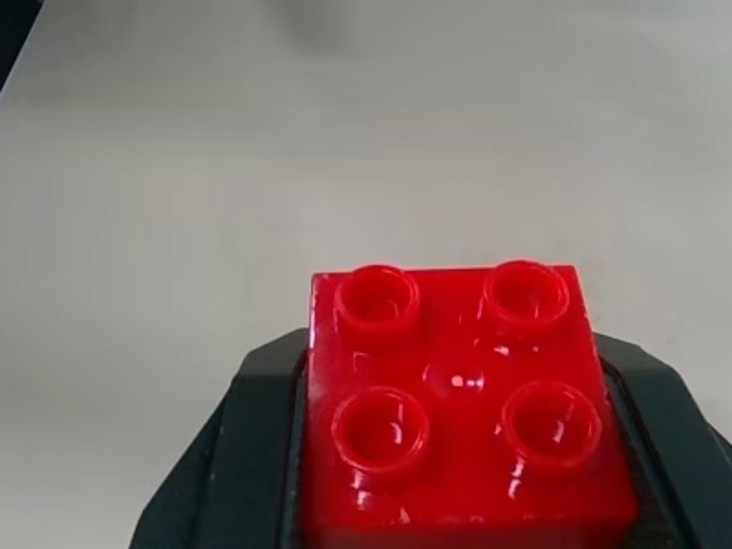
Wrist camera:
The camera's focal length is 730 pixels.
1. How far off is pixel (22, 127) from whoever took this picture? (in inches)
6.9
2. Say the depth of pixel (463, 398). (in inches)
2.8
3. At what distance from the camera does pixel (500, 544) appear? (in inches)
2.7
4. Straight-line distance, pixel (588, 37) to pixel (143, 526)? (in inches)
6.3
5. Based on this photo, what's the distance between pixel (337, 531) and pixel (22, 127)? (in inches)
5.9
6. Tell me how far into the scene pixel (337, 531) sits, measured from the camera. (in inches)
2.6
